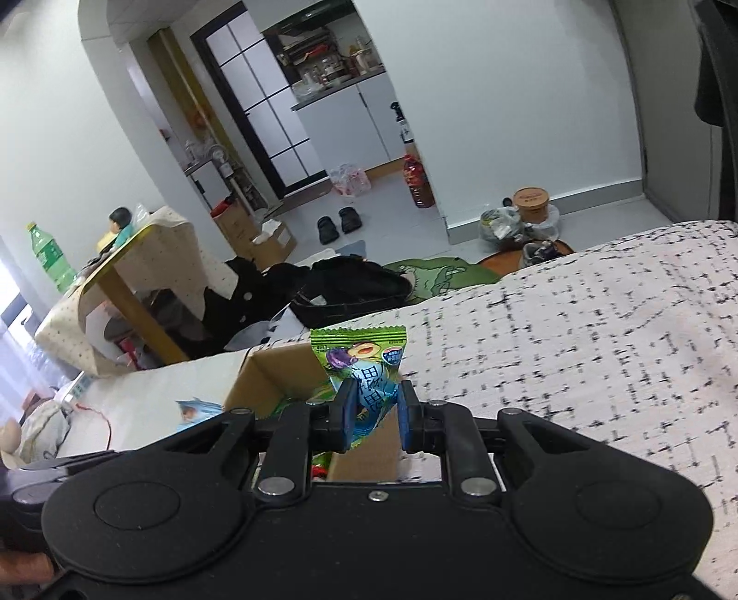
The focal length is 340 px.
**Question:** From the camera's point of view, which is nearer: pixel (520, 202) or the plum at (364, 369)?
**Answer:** The plum at (364, 369)

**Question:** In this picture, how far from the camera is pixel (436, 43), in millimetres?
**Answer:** 913 millimetres

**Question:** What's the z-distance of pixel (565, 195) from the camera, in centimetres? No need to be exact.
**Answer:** 121 centimetres

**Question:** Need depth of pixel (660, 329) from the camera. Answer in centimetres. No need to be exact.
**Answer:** 25 centimetres

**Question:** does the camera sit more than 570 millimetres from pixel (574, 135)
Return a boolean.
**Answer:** True

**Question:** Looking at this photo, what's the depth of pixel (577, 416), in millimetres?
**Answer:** 252 millimetres

